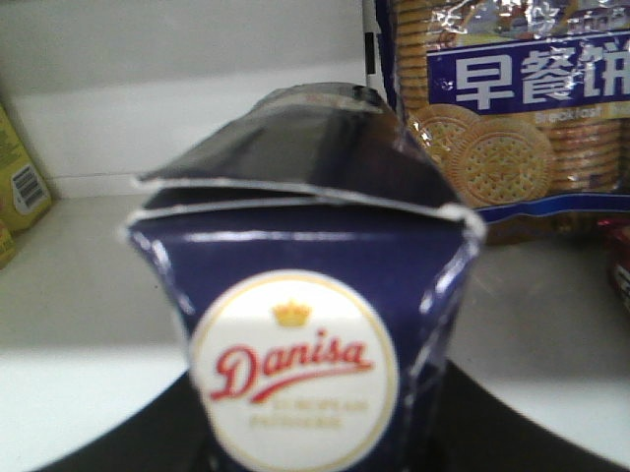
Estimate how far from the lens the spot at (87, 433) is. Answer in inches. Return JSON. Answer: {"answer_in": 9}
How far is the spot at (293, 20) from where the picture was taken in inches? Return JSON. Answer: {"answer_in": 13}
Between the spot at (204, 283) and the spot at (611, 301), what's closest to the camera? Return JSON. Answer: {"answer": "spot at (204, 283)"}
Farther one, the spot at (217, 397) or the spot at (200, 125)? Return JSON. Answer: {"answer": "spot at (200, 125)"}
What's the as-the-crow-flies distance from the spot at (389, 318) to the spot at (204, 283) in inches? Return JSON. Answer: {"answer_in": 1}
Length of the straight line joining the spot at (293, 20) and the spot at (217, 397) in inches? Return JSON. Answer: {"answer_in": 13}
